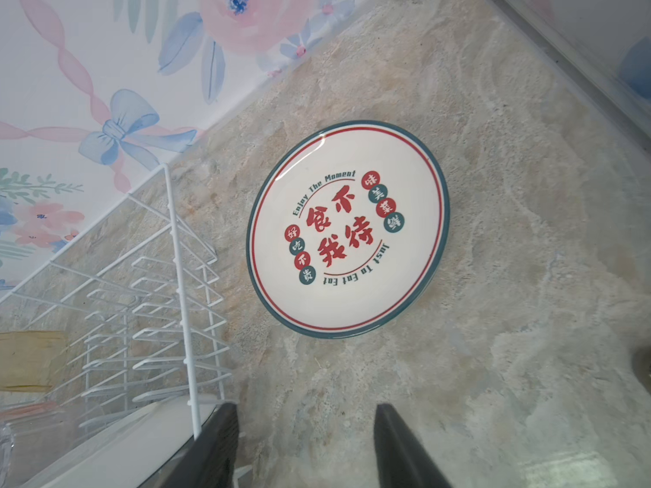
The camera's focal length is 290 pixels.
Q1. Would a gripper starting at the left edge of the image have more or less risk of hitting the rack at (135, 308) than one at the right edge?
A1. more

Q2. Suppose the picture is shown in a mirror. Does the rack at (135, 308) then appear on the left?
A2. no

